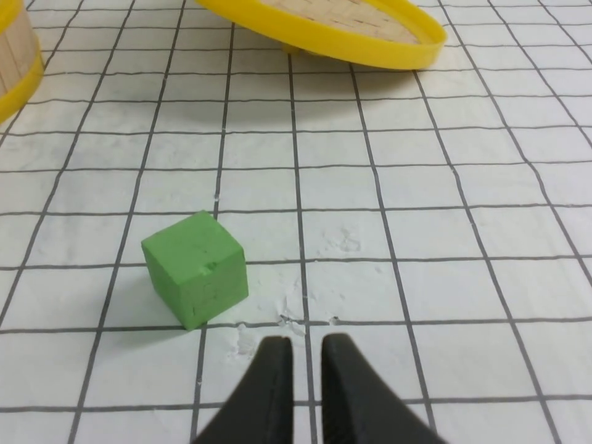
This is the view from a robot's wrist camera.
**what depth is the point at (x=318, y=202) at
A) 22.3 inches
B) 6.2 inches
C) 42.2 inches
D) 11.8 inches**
D) 11.8 inches

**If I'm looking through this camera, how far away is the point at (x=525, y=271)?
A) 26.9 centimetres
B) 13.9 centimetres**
A) 26.9 centimetres

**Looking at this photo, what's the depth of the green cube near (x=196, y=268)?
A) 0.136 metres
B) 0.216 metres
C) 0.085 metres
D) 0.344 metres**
B) 0.216 metres

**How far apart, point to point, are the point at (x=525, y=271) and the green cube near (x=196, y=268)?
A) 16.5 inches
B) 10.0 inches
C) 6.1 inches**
C) 6.1 inches

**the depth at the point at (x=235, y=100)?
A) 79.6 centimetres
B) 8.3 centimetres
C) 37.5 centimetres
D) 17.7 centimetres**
C) 37.5 centimetres

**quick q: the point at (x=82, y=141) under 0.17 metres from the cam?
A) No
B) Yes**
A) No

